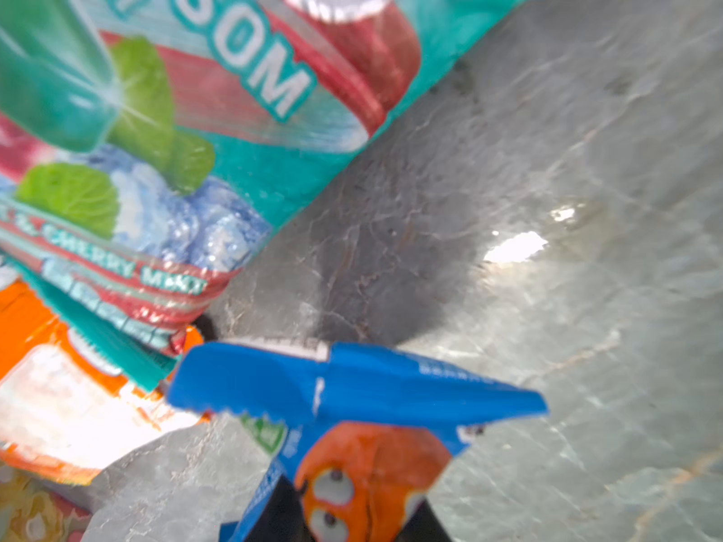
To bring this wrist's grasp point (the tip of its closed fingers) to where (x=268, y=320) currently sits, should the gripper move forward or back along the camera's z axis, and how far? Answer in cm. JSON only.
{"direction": "forward", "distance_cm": 2.2}

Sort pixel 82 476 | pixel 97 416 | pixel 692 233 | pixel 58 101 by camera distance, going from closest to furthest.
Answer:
1. pixel 58 101
2. pixel 692 233
3. pixel 97 416
4. pixel 82 476

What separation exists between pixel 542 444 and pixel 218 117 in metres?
0.150

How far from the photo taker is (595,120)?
78 mm

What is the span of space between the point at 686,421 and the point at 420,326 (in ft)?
0.306

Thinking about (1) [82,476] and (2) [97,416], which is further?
(1) [82,476]

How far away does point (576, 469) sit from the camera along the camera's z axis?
127 millimetres

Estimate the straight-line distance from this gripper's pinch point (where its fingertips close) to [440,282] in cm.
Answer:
5.5

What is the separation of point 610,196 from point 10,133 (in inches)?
5.74

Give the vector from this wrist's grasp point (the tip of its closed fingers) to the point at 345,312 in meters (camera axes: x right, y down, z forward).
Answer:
(-0.001, -0.034, 0.016)

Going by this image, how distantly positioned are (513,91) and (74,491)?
33.5cm

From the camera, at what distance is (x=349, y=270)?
0.105 metres

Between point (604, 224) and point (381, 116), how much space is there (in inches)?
2.72

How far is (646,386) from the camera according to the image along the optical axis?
0.107m

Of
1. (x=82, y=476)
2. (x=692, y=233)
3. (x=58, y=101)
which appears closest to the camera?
(x=58, y=101)

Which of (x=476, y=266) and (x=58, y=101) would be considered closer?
(x=58, y=101)

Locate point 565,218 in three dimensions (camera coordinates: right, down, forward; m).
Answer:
(0.057, -0.014, 0.089)

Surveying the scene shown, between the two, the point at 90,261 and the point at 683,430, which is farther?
the point at 683,430

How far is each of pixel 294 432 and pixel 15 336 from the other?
0.359 feet

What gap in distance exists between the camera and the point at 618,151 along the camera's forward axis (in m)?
0.080

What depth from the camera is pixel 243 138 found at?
0.209ft

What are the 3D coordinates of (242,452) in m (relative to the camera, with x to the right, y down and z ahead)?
(-0.063, 0.088, 0.158)

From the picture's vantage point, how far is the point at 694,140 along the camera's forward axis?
78 millimetres

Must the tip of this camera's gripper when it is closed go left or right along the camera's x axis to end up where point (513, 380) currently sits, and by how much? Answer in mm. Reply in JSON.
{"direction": "right", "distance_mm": 59}

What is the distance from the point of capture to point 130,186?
0.220 feet

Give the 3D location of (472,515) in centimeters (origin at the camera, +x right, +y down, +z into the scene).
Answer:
(5.1, 10.7, 14.8)

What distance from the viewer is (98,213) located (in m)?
0.070
